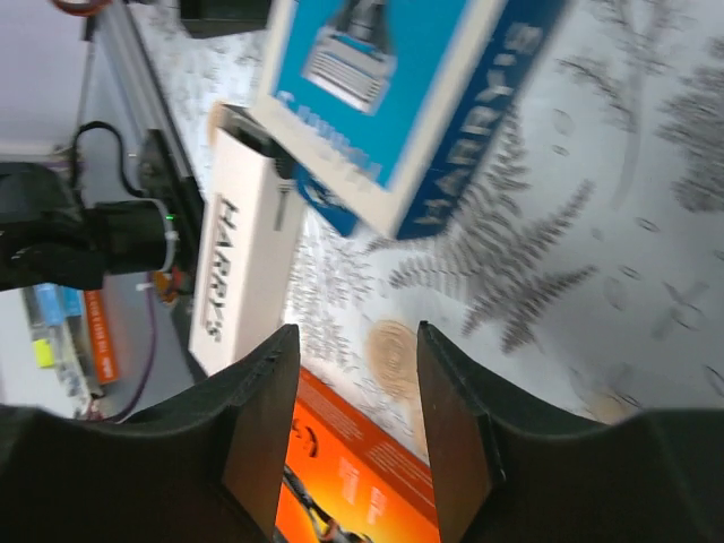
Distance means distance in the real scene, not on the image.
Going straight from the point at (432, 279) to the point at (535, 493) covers 15 cm.
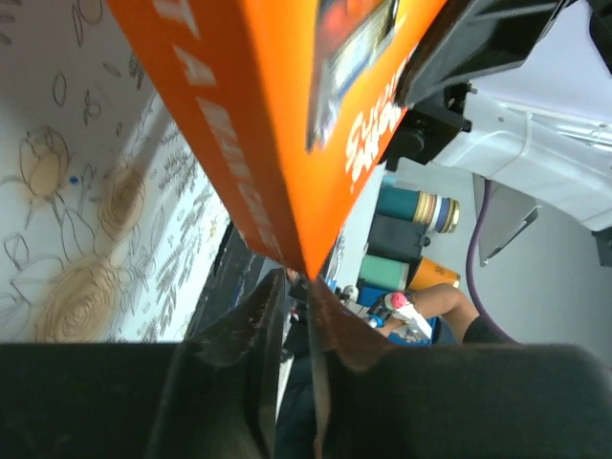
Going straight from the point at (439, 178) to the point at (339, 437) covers 302 cm.
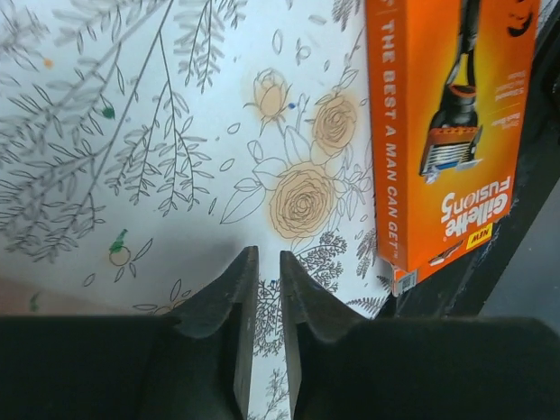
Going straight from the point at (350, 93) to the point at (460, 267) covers 19 cm.
